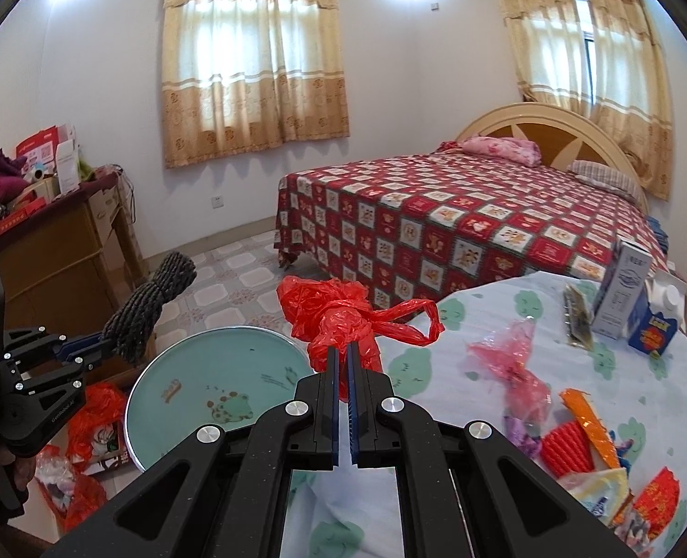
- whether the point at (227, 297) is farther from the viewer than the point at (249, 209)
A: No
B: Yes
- A: No
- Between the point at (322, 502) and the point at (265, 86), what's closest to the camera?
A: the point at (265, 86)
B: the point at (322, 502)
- B: the point at (322, 502)
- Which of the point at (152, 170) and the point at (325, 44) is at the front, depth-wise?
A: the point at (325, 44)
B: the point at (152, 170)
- B: the point at (152, 170)
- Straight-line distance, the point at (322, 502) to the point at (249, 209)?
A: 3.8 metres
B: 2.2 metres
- B: 2.2 metres
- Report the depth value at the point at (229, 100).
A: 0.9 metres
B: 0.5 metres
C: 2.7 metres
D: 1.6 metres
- D: 1.6 metres
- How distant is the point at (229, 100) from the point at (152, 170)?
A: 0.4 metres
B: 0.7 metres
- B: 0.7 metres
